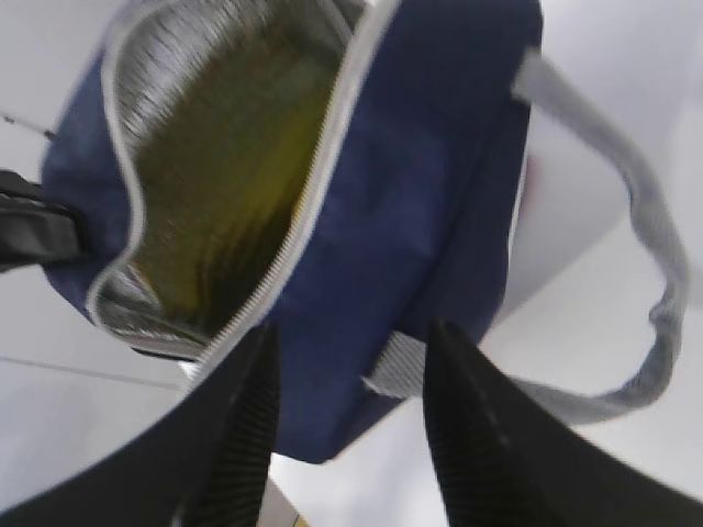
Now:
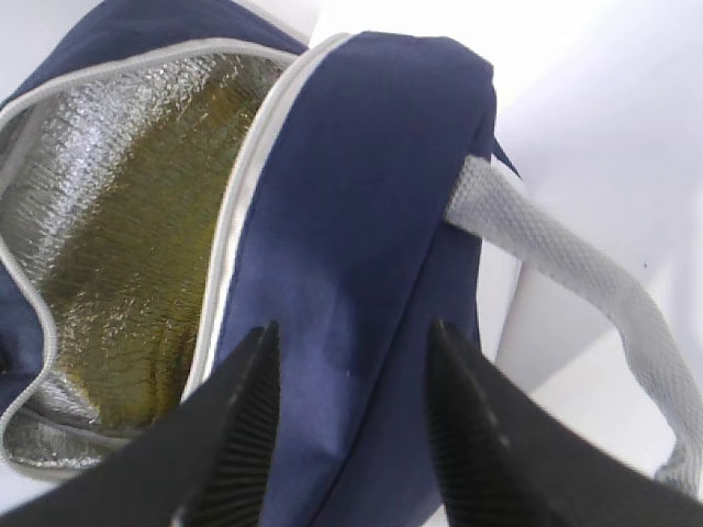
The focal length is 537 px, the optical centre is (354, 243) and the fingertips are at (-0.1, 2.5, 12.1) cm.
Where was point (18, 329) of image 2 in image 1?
[108, 211]
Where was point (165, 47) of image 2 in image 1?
out of view
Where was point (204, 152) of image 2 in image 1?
[259, 80]
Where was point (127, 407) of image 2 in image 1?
[180, 303]
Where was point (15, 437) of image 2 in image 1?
[103, 310]
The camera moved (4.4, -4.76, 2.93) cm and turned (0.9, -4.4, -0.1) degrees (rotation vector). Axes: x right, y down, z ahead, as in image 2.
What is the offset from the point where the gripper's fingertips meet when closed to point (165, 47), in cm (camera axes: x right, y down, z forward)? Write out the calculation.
Same point in image 1: out of view, so can't triangulate
Depth by eye ≈ 19.7 cm
Right of the camera = (x - centre x) · depth / focal length = (165 - 354) · 19.7 / 537 = -6.9 cm
Down from the camera = (y - centre y) · depth / focal length = (47 - 243) · 19.7 / 537 = -7.2 cm
From the fingertips = (right, down, depth) - fingertips = (-6.9, -7.2, 19.7) - (-0.1, 2.5, 12.1) = (-6.8, -9.7, 7.6) cm
Between the fingers? no
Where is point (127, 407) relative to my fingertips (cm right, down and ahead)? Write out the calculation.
Same point in image 1: (180, 303)
Lens distortion: small
With the camera's turn undone = (180, 303) rotated by (-0.9, 4.4, 0.1) degrees = (224, 310)
Parallax in x = 224 - 127 = 97 px
Pixels from centre = 224 - 354 = -130 px
Depth = (focal length · move right - pixels from centre · move ahead) / parallax = (537 · 4.4 - (-130) · 2.93) / 97 = (2362.8 - (-380.9)) / 97 = 2743.7 / 97 = 28.3 cm
Right of the camera ≈ -11.7 cm
Down from the camera ≈ 8.6 cm
From the fingertips = (right, down, depth) - fingertips = (-11.7, 8.6, 28.3) - (-0.1, 2.5, 12.1) = (-11.6, 6.1, 16.2) cm
Between the fingers? no
